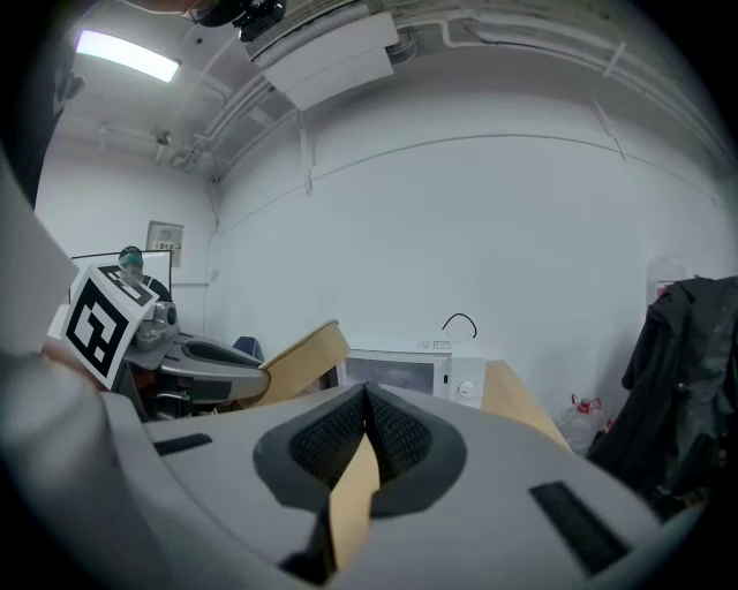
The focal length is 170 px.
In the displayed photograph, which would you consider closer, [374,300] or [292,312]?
[374,300]

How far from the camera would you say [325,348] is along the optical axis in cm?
19.0

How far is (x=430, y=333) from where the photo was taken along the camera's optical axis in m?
0.921

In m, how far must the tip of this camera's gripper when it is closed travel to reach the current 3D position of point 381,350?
0.373

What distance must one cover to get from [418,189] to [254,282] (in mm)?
1521

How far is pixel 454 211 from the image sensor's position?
0.846 meters

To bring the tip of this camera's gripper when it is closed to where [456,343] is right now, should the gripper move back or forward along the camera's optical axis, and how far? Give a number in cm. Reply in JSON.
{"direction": "forward", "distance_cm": 34.9}

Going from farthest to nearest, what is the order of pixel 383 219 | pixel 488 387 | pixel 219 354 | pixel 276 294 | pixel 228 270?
pixel 228 270
pixel 276 294
pixel 383 219
pixel 488 387
pixel 219 354

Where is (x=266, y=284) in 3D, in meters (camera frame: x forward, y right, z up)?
(1.360, -0.872, 0.093)

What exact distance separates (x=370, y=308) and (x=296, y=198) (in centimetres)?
104.1

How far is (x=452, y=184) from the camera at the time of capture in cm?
83.8

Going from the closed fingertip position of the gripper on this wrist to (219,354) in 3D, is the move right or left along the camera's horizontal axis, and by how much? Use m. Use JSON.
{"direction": "left", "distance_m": 0.159}

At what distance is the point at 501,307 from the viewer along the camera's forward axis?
0.784m

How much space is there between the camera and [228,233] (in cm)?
160.3

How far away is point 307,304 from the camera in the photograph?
1208 mm

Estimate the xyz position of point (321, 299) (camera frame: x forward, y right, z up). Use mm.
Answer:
(1164, -329, -28)

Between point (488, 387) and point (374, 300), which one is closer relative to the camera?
point (488, 387)

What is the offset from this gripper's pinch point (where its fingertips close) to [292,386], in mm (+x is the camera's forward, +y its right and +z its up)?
(64, -78, -48)

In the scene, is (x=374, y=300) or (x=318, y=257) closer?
(x=374, y=300)

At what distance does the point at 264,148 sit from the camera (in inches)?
54.96

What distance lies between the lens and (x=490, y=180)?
0.756 m

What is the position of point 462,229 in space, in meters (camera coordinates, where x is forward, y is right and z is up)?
(0.839, 0.502, 0.350)

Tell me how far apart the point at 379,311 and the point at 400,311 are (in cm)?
12.4

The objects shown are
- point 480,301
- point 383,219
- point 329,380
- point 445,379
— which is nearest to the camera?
point 445,379

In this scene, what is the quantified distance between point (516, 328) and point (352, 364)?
0.857 m

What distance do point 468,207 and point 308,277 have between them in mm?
1101

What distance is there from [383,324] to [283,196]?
1325mm
